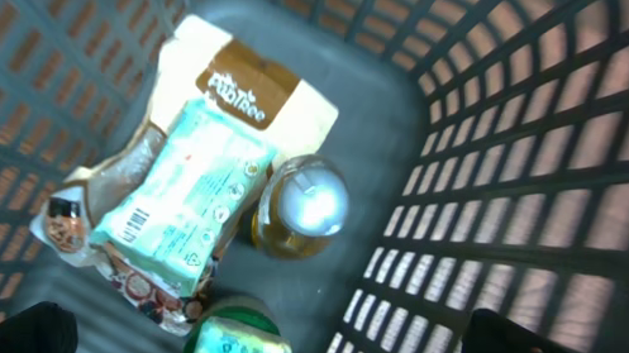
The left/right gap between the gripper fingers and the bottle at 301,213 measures 0.7 in right.
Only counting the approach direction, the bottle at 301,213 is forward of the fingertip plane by 3.3 in.
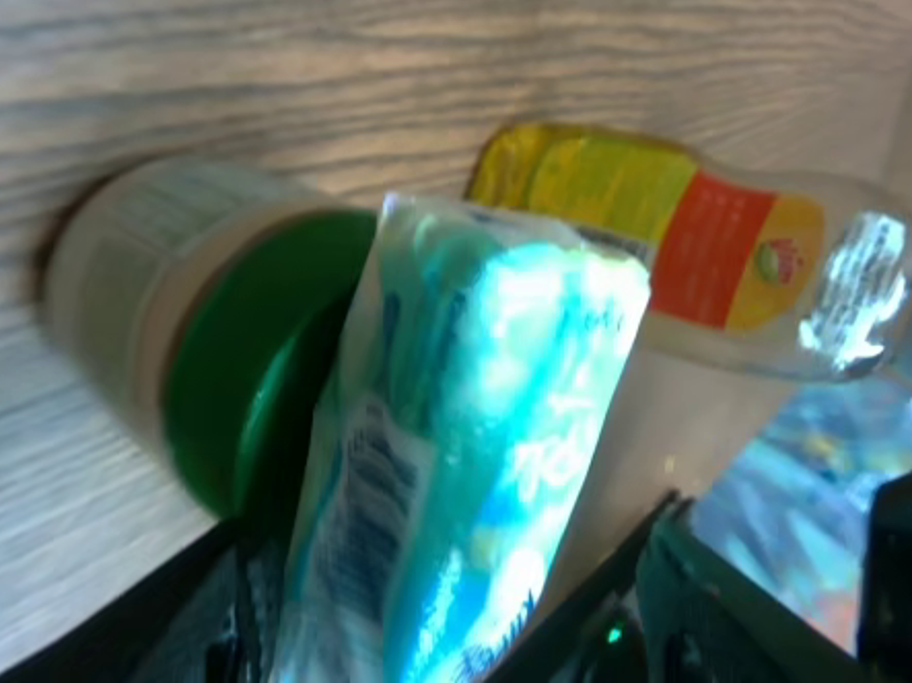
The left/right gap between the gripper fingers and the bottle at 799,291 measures 3.6 in right.
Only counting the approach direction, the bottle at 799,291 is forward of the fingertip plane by 3.4 in.
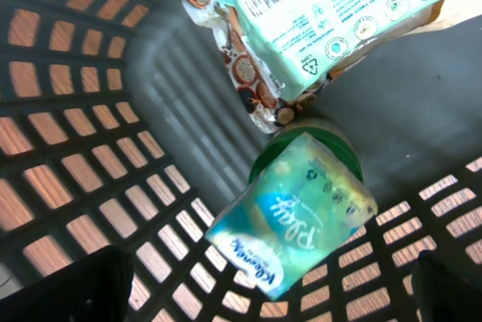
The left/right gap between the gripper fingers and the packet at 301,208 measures 0.6 in right.
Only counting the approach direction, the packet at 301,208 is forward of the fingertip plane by 1.8 in.
